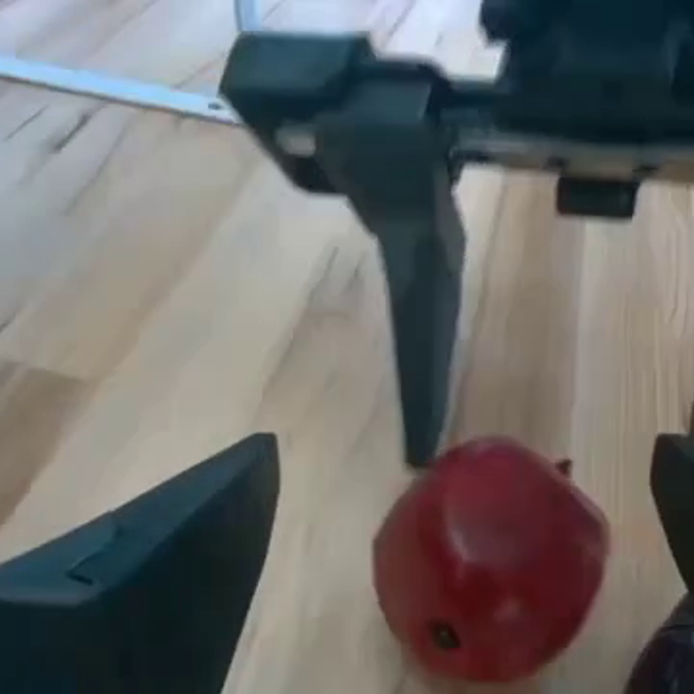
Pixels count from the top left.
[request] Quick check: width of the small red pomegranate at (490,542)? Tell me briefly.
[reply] The true width of the small red pomegranate at (490,542) is 0.044 meters.
